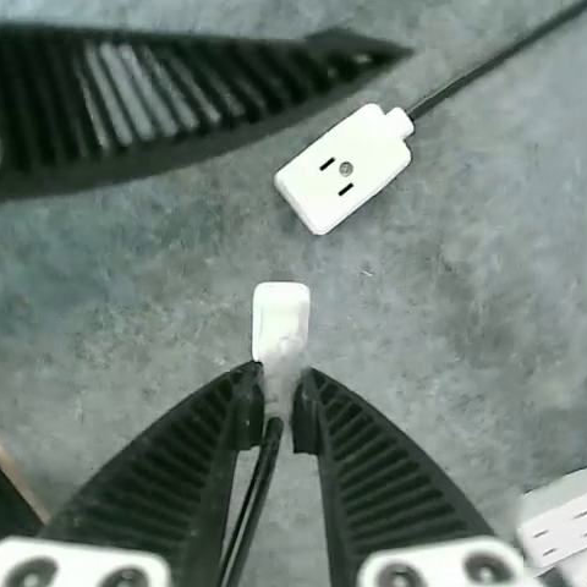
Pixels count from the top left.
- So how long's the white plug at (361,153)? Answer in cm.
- 5.7cm
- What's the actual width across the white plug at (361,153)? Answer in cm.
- 3.0cm
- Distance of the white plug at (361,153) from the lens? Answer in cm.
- 21.1cm
